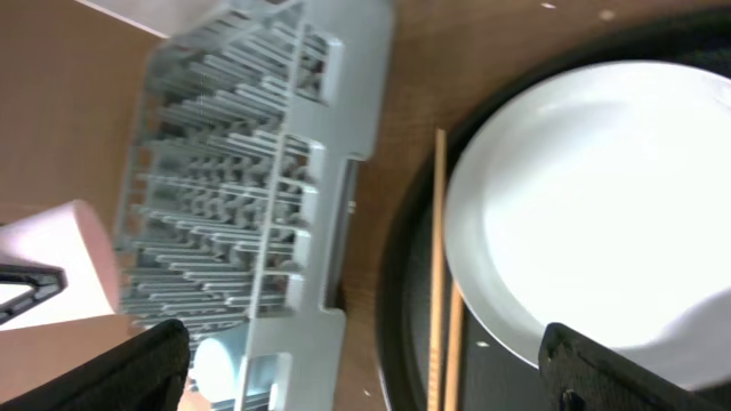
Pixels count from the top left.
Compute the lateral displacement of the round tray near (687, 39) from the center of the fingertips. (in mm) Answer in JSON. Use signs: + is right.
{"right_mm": 179}
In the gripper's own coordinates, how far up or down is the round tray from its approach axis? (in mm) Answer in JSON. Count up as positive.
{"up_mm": 70}
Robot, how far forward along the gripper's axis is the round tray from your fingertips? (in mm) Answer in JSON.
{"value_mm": 153}
